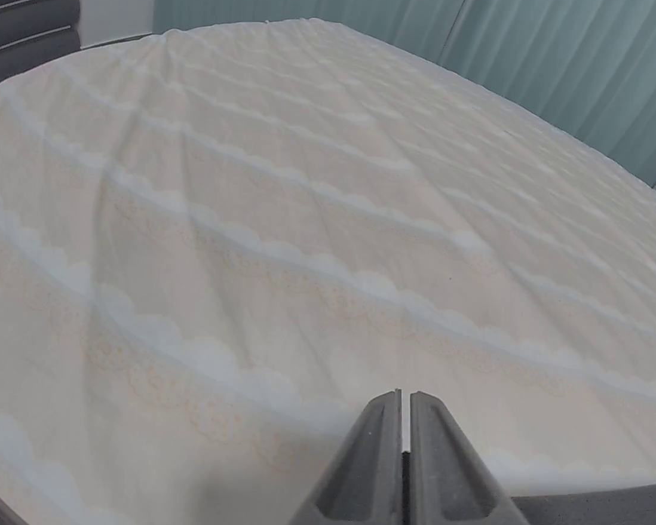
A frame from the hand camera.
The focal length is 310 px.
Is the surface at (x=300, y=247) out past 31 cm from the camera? No.
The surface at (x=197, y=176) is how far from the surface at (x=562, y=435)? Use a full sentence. The distance of the surface at (x=562, y=435) from the surface at (x=197, y=176) is about 28.5 cm.
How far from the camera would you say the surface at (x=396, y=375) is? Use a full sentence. The surface at (x=396, y=375) sits 14.5 cm from the camera.
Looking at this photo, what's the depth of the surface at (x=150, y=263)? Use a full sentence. The estimated depth of the surface at (x=150, y=263) from the camera is 15.9 cm.
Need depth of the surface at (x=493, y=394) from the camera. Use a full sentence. The surface at (x=493, y=394) lies at roughly 14.4 cm from the camera.
